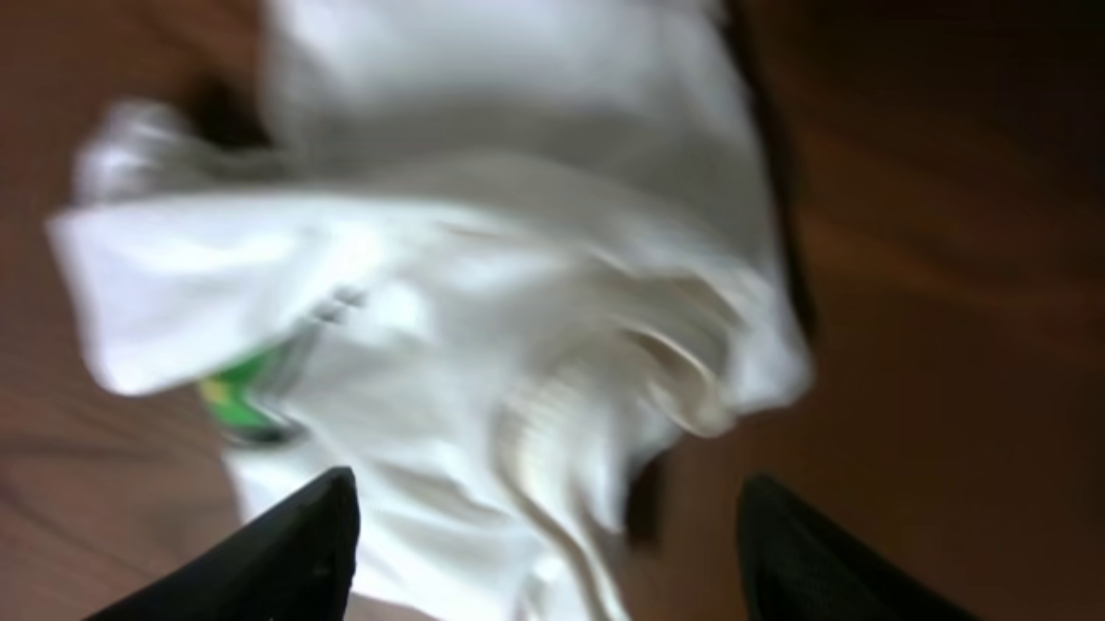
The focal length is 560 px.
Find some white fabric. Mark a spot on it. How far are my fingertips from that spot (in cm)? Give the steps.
Where the fingertips would meet: pixel (546, 513), depth ≈ 9.5 cm
White fabric: pixel (508, 183), depth ≈ 17.8 cm
Ahead = object depth - fingertip depth = 17.8 - 9.5 = 8.3 cm
Right of the fingertips ≈ -1.2 cm
Down from the fingertips ≈ -7.4 cm
Total distance = √(ahead² + right² + down²) = √(8.3² + (-1.2)² + (-7.4)²) = 11.2 cm
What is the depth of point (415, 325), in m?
0.192
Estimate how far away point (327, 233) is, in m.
0.180
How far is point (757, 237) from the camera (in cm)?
18.8
